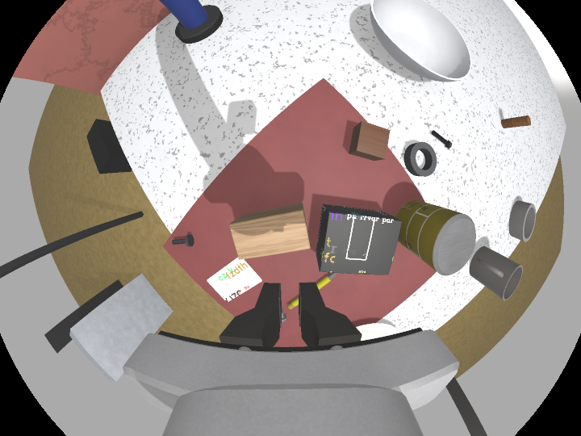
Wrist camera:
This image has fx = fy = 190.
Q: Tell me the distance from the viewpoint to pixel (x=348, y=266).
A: Around 0.220 m.
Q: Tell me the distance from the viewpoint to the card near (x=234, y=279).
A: Around 0.297 m.
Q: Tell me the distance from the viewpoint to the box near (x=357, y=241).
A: Around 0.213 m.
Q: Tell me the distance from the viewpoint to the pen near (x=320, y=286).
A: Around 0.281 m.
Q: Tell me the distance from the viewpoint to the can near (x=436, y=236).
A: Around 0.161 m.
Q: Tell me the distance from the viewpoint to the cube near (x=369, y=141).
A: Around 0.207 m.
